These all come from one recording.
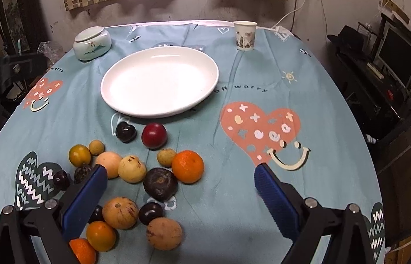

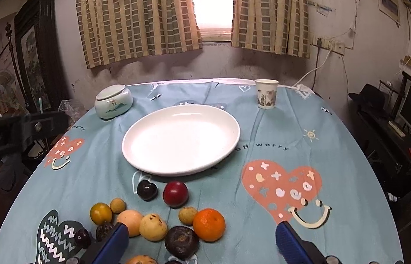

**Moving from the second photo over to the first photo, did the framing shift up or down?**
down

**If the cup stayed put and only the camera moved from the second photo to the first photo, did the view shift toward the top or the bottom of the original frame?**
the bottom

